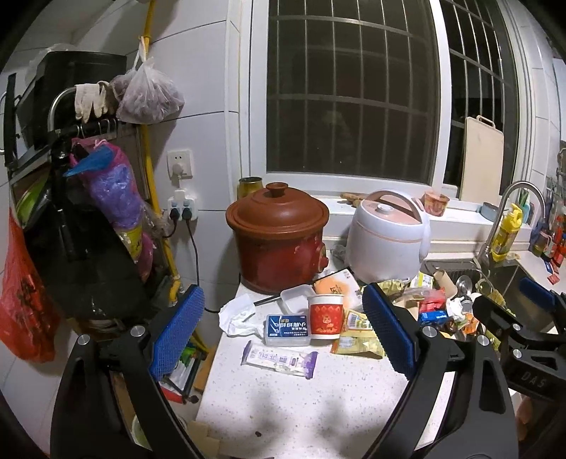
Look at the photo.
The red paper cup is bigger than the brown clay pot @ x=278, y=240 in real life: true or false?
false

Poking the red paper cup so it drifts away from the crumpled tissue: left or right side, as the camera sees it?
left

At the same distance, could all of the red paper cup be captured in a frame sized to just contain the brown clay pot @ x=278, y=240?
yes

